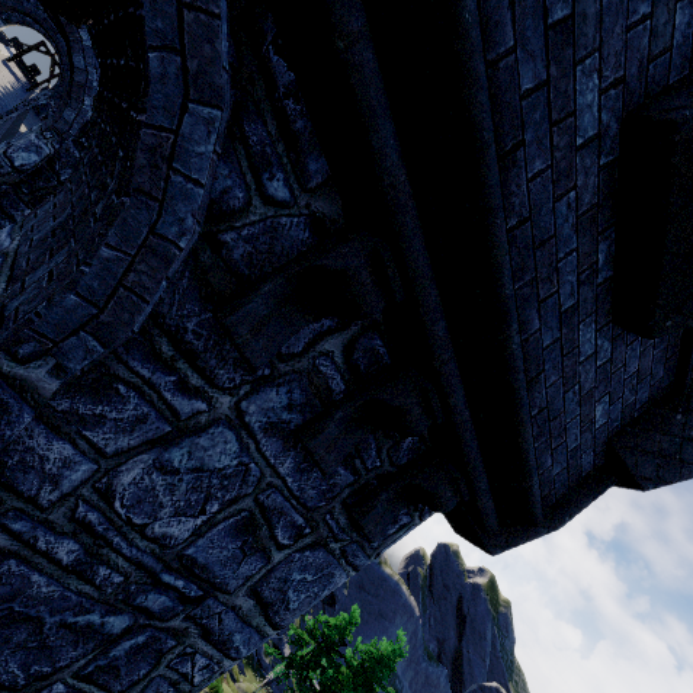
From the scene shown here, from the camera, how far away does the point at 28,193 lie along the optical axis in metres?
8.21

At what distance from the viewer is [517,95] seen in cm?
197

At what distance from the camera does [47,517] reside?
234 centimetres

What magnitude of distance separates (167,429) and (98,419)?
348 millimetres

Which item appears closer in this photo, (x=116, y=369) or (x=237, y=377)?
(x=116, y=369)

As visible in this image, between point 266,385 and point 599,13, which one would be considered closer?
point 599,13

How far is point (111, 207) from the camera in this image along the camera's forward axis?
6.29 feet

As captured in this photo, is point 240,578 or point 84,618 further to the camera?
point 240,578

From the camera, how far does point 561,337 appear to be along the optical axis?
9.68 feet

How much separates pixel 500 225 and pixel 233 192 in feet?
4.00

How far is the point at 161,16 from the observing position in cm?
161

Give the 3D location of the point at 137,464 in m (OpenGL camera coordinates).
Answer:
(-1.13, -0.64, -2.46)

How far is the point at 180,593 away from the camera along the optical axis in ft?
10.1

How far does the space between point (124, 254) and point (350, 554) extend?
9.95 ft

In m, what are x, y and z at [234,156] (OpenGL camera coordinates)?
(-0.48, 0.81, -2.00)

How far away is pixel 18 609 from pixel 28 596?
10 centimetres

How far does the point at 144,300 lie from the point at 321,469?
1510 millimetres

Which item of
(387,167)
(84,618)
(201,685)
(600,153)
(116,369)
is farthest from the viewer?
(201,685)

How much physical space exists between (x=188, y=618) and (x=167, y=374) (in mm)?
2039

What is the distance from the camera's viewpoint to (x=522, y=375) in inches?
111

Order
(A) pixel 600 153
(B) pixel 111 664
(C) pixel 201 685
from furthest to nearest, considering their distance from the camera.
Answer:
1. (C) pixel 201 685
2. (B) pixel 111 664
3. (A) pixel 600 153

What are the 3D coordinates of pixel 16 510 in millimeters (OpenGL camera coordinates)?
(-1643, -818, -2246)

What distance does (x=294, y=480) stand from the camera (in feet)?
10.2
